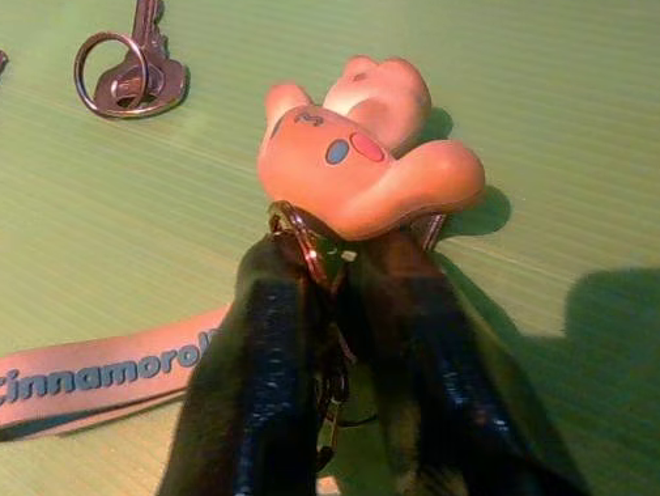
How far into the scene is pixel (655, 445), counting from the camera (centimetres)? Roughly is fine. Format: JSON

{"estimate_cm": 9}

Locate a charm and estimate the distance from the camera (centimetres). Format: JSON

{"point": [369, 160], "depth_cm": 9}

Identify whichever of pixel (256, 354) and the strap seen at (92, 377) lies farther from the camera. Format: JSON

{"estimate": "strap seen at (92, 377)"}

